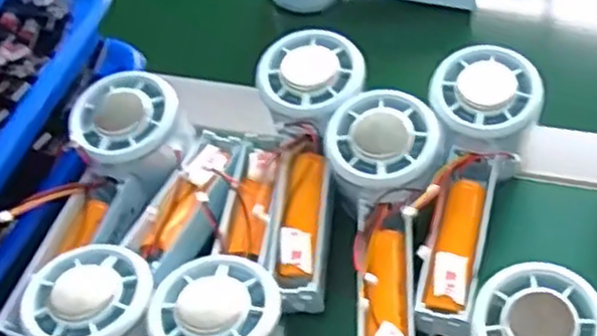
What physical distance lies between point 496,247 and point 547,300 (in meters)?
0.10

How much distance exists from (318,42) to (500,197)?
0.441 ft

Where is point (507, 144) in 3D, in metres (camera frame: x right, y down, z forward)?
(0.111, -0.013, 0.380)

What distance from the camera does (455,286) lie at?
35.0cm

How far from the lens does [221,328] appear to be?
12.80 inches

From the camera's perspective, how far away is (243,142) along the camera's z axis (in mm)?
427

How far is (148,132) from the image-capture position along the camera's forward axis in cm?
40.6

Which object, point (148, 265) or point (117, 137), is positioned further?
point (117, 137)

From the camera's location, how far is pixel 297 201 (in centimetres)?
39.7

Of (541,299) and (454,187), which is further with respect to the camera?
(454,187)

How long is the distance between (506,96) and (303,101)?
108 millimetres

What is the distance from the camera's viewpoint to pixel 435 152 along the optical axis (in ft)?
1.21

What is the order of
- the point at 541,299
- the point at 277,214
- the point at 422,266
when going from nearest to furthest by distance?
1. the point at 541,299
2. the point at 422,266
3. the point at 277,214

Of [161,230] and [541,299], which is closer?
[541,299]

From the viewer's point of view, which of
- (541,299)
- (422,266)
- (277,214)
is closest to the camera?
(541,299)

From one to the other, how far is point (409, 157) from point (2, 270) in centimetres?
21.9

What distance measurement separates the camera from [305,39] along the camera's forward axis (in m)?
0.42

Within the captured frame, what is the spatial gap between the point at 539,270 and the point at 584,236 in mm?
103

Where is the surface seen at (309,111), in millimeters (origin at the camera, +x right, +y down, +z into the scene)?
(7, -30, 400)

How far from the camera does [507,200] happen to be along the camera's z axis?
409mm

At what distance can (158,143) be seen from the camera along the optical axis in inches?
16.00

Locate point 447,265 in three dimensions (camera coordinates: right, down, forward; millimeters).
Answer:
(74, 48, 356)

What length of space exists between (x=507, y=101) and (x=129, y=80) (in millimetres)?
205
